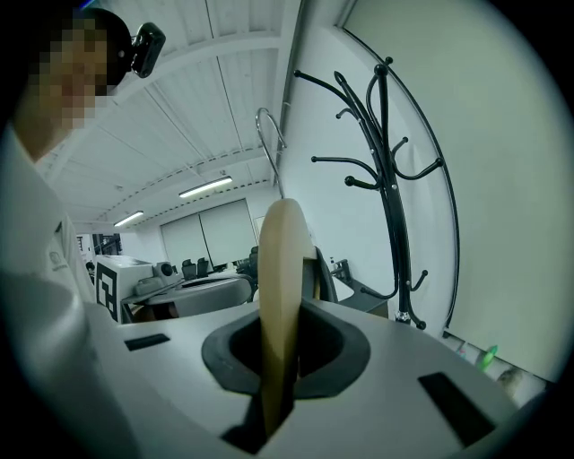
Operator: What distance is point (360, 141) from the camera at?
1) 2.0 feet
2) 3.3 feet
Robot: 1
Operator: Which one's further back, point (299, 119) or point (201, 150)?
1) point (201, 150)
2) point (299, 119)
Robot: 1
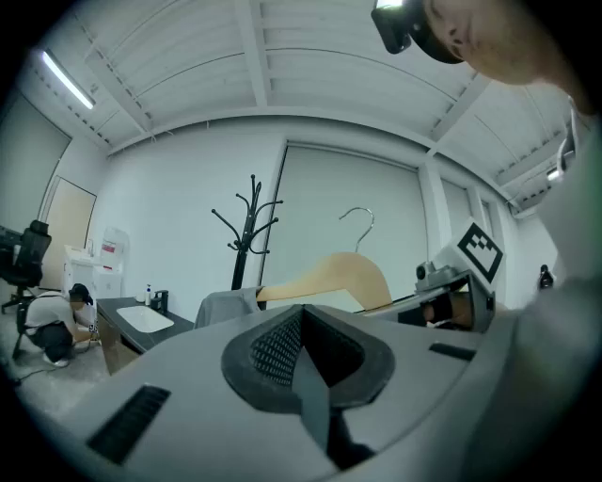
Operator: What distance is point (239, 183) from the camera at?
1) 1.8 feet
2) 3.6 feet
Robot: 2
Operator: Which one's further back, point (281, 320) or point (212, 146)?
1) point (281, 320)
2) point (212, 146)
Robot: 2
